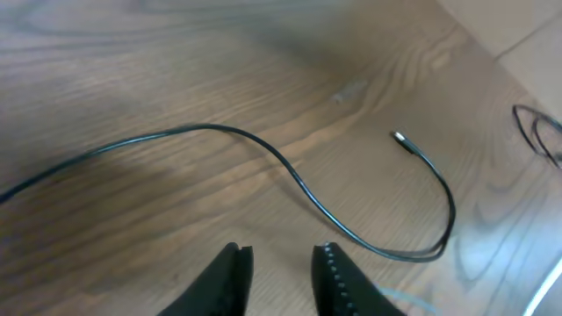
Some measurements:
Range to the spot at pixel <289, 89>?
13.6 in

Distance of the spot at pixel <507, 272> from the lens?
13.6 in

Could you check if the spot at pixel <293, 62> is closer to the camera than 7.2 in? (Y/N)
N

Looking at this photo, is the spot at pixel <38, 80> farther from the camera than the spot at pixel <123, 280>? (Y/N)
Y

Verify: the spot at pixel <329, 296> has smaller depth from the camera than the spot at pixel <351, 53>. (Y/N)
Y

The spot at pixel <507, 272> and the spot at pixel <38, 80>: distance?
20.9 in

